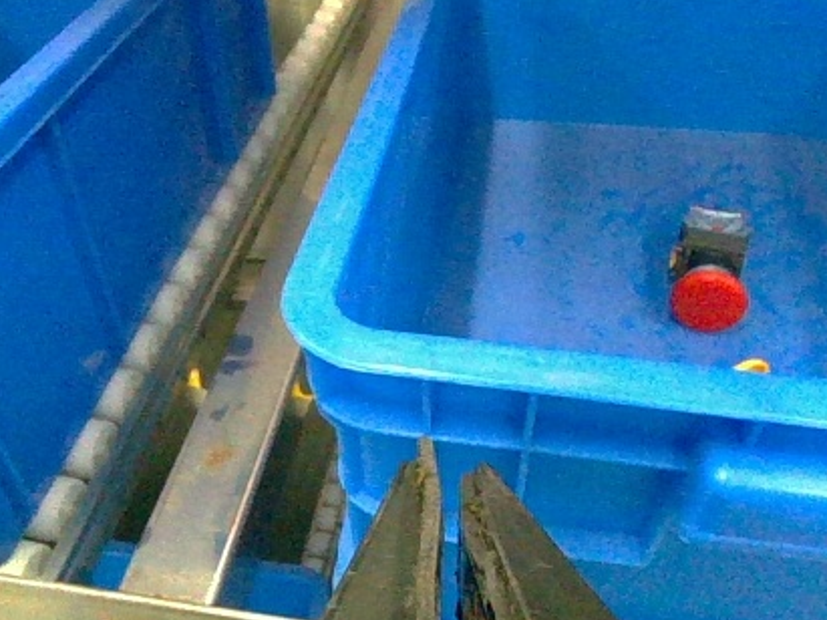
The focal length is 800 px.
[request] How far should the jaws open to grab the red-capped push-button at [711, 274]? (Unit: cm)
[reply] 3.9 cm
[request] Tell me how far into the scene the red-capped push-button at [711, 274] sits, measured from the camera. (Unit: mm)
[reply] 433 mm
